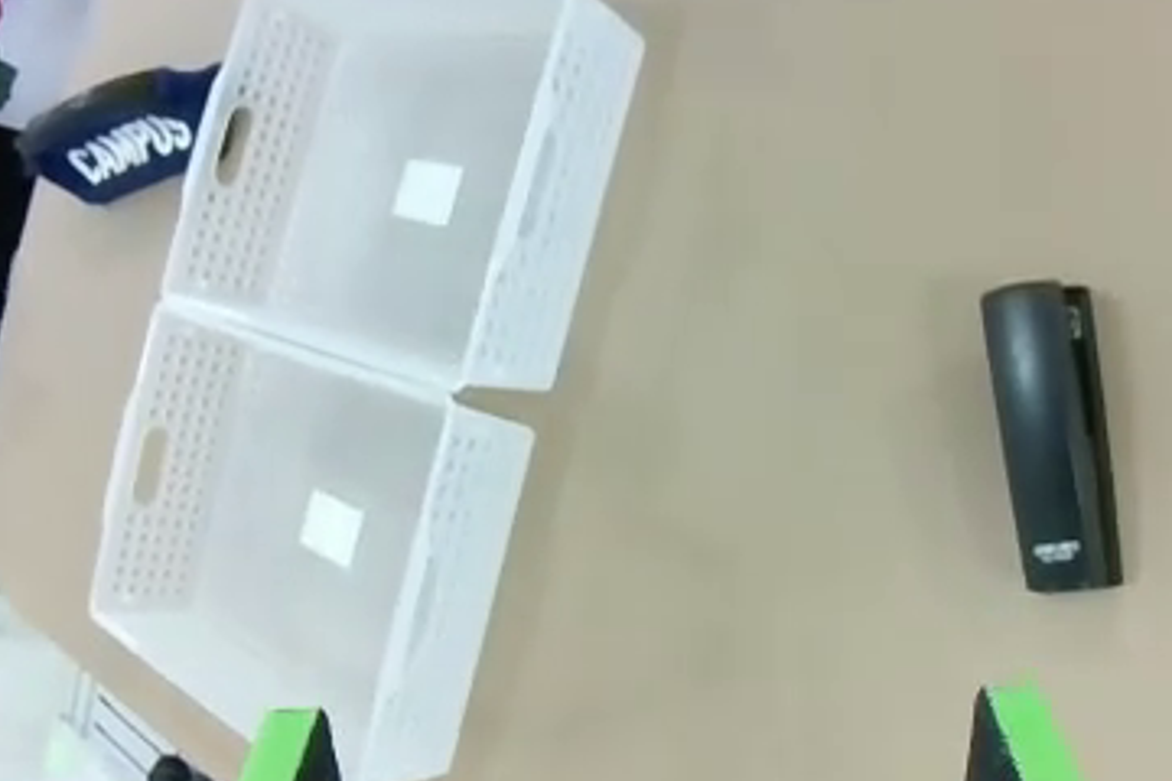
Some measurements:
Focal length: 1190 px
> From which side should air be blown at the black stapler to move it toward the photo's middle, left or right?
right
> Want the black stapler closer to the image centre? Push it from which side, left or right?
right
